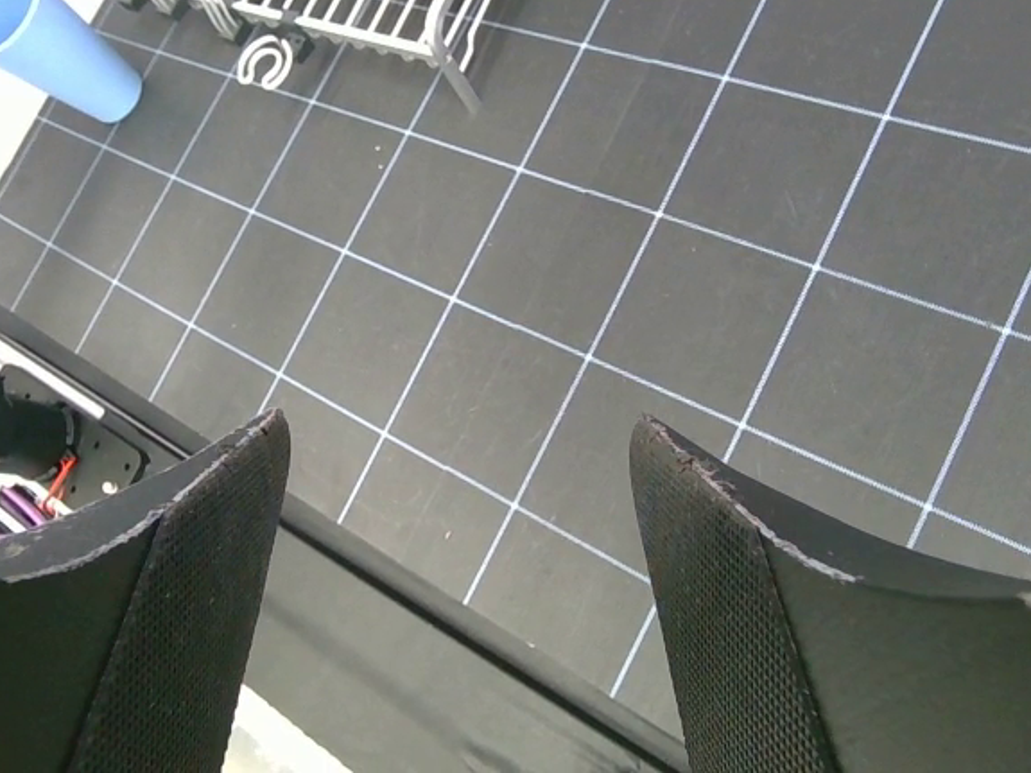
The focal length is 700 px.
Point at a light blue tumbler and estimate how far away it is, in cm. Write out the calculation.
Location: (20, 24)
Opposite edges: (35, 85), (74, 14)
Apparent size = √((74 - 35)² + (85 - 14)²) = 81 px
Real size ≈ 6.9 cm
Distance = focal length · real size / apparent size = 700 · 6.9 / 81 = 59.6 cm
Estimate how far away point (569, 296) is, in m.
0.480
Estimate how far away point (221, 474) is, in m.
0.108
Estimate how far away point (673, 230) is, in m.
0.467
